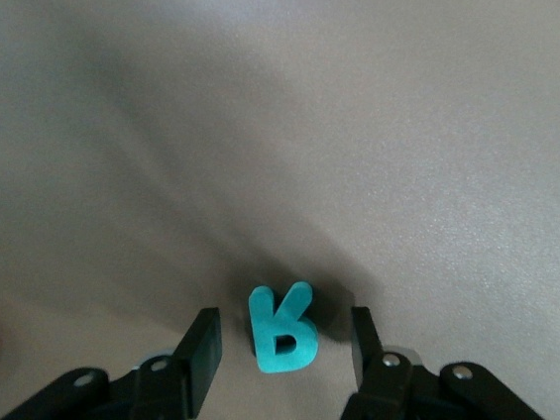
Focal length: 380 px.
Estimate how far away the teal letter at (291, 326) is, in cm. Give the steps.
Real span ≈ 2.4 cm
Edge pixels: (253, 331), (314, 324)
Span in the image = sqrt((314 - 253)^2 + (331 - 324)^2) = 61 px
Distance = focal length * real span / span in the image = 380 * 2.4 / 61 = 15.0 cm
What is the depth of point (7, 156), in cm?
15.8
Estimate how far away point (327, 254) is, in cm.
15.9
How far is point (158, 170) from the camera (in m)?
0.16
